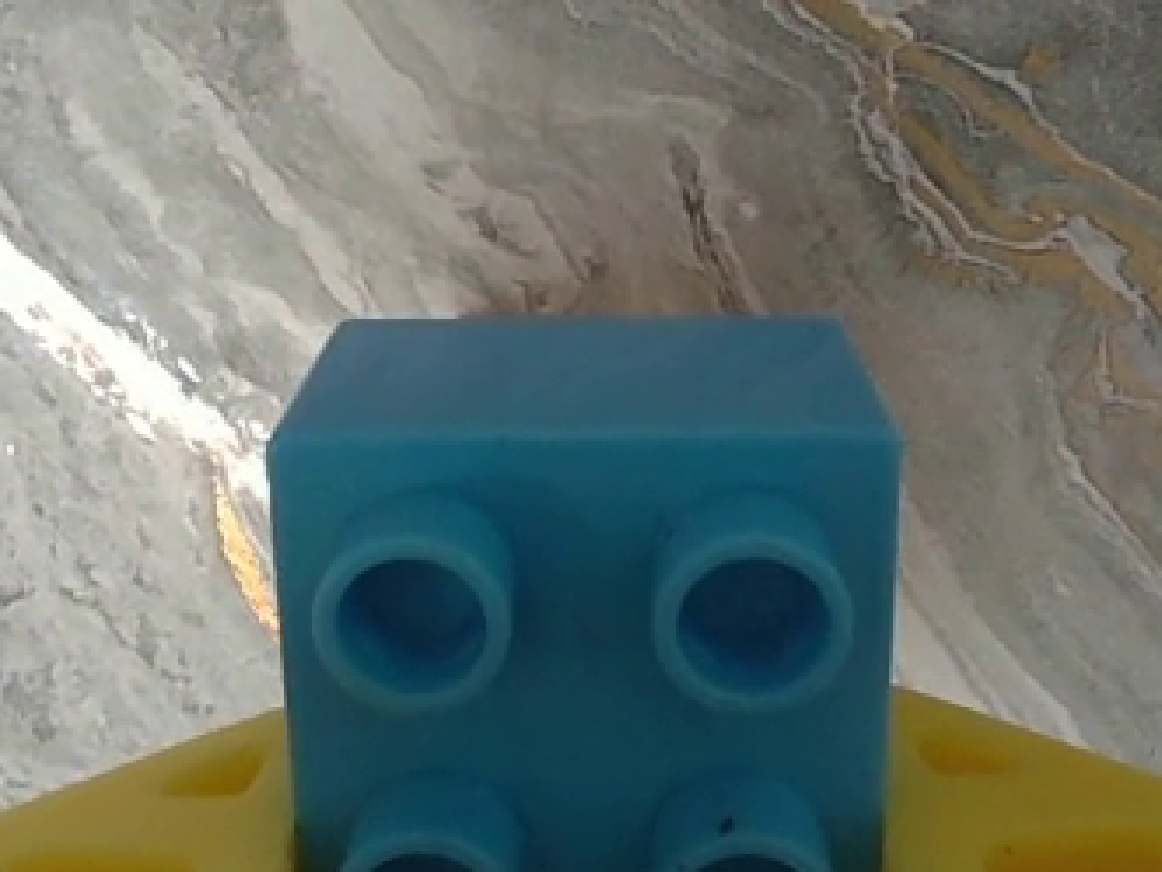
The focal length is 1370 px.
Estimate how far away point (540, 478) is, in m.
0.071
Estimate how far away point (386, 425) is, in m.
0.071
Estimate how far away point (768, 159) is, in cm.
12.4
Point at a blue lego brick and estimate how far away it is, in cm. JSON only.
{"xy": [589, 551], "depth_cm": 7.1}
